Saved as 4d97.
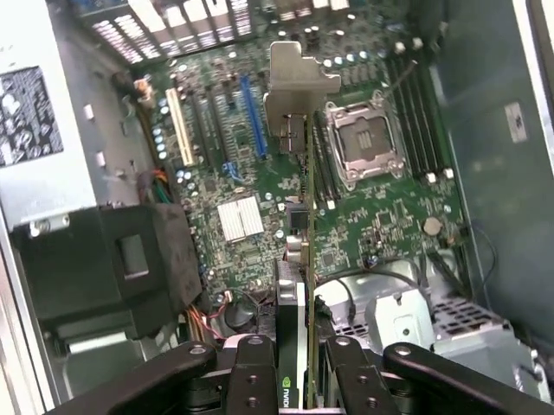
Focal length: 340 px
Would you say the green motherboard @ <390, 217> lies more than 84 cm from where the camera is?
no
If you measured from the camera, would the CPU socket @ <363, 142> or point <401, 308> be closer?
point <401, 308>
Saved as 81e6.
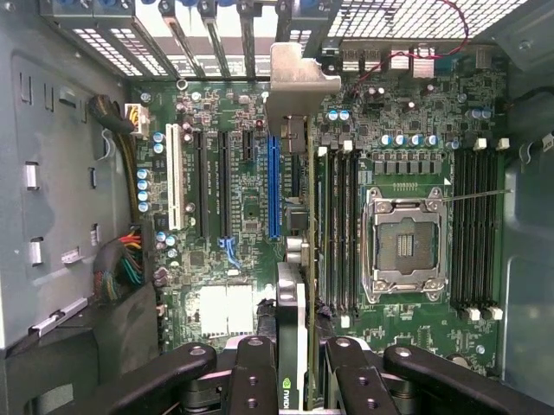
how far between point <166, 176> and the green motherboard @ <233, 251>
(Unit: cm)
8.5 cm
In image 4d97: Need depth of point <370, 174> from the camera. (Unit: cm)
38.3 cm
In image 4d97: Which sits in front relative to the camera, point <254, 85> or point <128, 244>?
point <128, 244>
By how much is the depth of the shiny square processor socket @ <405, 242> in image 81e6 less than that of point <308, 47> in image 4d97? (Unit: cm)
8.4 cm
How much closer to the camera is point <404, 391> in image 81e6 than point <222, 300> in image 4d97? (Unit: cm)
29.4 cm
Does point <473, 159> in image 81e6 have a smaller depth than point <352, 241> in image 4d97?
yes
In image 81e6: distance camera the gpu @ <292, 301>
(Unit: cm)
13.4 cm
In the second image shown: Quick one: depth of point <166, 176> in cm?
28.7 cm
